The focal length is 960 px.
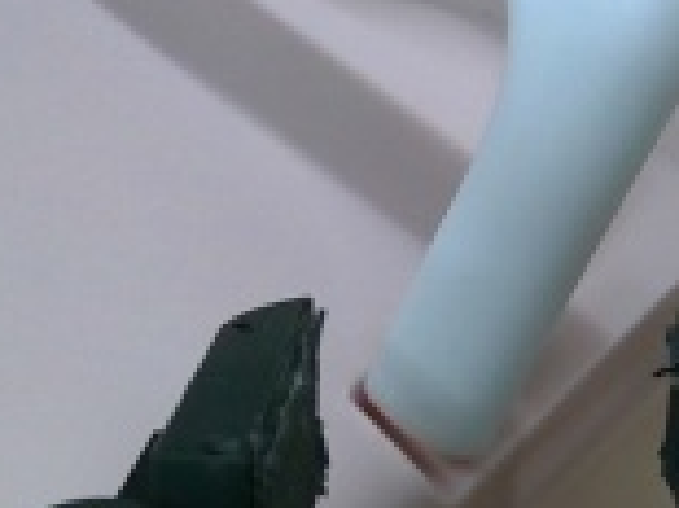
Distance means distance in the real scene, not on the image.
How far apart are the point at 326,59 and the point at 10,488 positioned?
0.303 ft

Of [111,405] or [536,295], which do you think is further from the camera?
[111,405]

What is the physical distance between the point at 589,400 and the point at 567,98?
2.25 inches

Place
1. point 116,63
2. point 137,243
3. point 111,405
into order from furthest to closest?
point 116,63 > point 137,243 > point 111,405

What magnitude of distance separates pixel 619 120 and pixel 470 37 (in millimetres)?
77

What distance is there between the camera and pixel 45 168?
0.177 meters

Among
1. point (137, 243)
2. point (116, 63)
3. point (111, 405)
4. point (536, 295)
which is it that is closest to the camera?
point (536, 295)

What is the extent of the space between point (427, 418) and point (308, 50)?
0.083 metres

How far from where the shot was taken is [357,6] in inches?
7.31

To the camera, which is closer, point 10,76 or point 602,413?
point 602,413

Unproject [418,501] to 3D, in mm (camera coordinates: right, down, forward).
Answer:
(11, 34, 129)

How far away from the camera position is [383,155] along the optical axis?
0.538ft

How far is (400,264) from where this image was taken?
151 millimetres

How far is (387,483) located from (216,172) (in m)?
0.066

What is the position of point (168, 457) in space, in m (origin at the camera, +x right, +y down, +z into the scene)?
(-0.013, 0.015, 0.071)

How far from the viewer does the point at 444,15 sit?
18.0cm

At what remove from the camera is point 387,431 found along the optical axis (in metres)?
0.133

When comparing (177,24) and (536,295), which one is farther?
(177,24)

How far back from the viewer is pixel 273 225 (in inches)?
6.30

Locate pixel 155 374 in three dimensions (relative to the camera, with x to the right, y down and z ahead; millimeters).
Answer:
(-27, 18, 143)

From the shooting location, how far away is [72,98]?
0.610 feet

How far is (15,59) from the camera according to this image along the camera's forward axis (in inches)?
7.69
